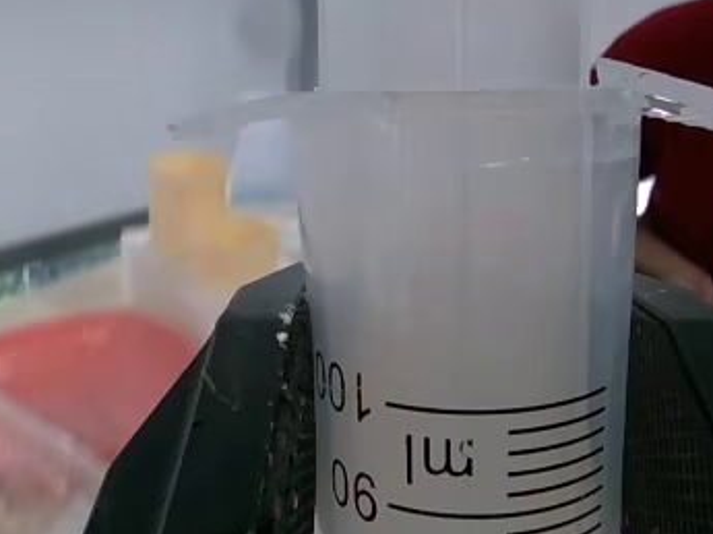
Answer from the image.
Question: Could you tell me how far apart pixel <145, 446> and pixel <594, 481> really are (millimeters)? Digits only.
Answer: 45

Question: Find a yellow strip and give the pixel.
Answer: Not in frame.

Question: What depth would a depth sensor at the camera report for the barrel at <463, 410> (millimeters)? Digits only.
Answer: 78

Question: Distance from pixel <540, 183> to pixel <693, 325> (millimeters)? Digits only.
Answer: 21

